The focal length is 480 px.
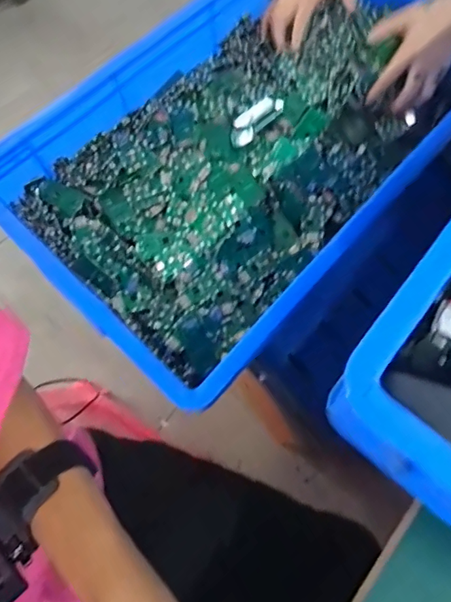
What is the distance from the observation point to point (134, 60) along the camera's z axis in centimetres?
61.8

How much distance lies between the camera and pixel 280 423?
1.058 meters

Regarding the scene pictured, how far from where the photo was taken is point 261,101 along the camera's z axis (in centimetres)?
65.5

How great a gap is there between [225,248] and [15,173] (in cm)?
28.3

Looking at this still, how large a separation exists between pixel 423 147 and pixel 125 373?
0.789 meters

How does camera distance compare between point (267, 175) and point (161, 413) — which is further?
point (161, 413)

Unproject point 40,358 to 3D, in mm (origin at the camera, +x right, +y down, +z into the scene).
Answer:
(-398, 112, 1079)

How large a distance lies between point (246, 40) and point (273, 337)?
463 mm

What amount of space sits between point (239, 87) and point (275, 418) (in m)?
0.690

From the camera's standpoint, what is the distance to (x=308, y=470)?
3.278ft

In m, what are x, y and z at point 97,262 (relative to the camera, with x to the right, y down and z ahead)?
(-0.165, -0.056, 0.625)

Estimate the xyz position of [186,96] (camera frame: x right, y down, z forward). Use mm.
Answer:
(-56, -301, 665)

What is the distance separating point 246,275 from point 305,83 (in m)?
0.285

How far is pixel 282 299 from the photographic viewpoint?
513mm

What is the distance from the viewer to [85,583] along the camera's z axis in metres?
0.300

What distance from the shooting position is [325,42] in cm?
64.0

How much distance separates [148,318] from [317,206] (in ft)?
0.885

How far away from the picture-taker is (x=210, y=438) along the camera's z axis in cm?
107.9

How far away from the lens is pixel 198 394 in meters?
0.495
